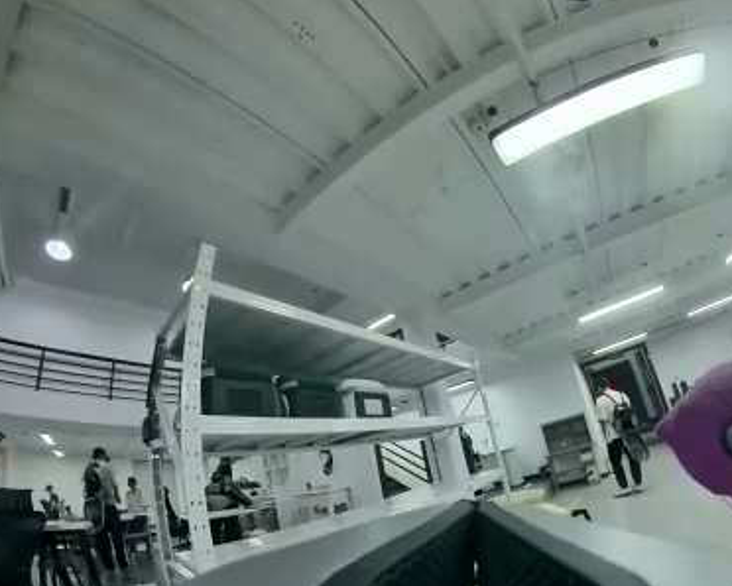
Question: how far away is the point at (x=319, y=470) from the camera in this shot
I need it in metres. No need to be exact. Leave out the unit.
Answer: 4.4

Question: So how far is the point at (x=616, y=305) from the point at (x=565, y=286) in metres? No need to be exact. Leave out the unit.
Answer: 0.8

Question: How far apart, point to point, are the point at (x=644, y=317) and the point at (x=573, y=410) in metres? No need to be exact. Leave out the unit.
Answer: 2.4

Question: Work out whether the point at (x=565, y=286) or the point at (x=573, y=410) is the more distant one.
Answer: point at (x=573, y=410)

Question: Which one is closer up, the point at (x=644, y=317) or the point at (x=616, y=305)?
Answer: point at (x=616, y=305)

